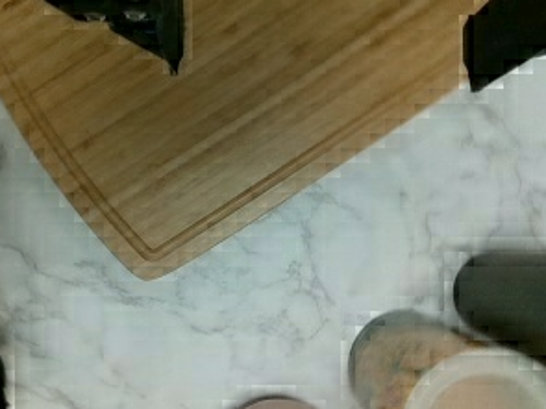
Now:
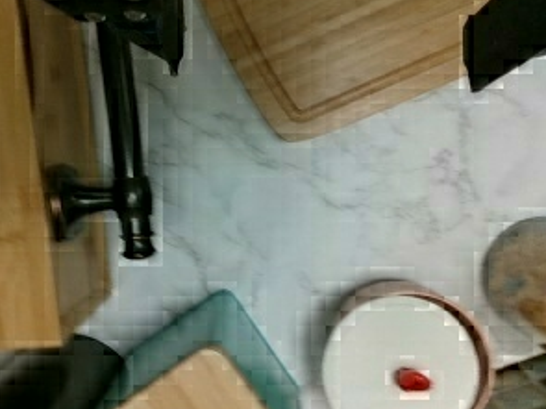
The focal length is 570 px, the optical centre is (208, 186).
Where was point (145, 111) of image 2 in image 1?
[5, 270]
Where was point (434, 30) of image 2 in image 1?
[259, 158]
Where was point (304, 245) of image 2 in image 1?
[181, 376]
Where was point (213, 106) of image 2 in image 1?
[71, 254]
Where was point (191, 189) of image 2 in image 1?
[62, 340]
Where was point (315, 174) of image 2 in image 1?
[179, 305]
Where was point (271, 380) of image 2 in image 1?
out of view
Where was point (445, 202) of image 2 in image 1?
[304, 312]
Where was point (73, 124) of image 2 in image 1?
out of view
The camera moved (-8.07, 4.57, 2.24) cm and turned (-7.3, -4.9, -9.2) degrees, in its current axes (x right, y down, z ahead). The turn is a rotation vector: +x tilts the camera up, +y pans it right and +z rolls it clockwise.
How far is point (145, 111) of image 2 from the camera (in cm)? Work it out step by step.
Match in image 1: (5, 270)
Lens distortion: small
Without the rotation = (5, 270) rotated by (7.3, 4.9, 9.2) degrees = (55, 167)
Disparity in x = 55 - 145 = -90 px
Pixels from centre = 55 - 208 = -153 px
Depth = (focal length * move right - pixels from centre * move ahead) / disparity = (570 * (-8.07) - (-153) * 2.24) / (-90) = (-4599.9 - (-342.72)) / (-90) = -4257.18 / (-90) = 47.3 cm
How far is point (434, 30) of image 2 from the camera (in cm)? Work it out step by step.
Match in image 1: (259, 158)
Lens distortion: small
Without the rotation = (259, 158) rotated by (7.3, 4.9, 9.2) degrees = (319, 97)
Disparity in x = 319 - 434 = -115 px
Pixels from centre = 319 - 208 = 111 px
Depth = (focal length * move right - pixels from centre * move ahead) / disparity = (570 * (-8.07) - 111 * 2.24) / (-115) = (-4599.9 - 248.64) / (-115) = -4848.54 / (-115) = 42.2 cm
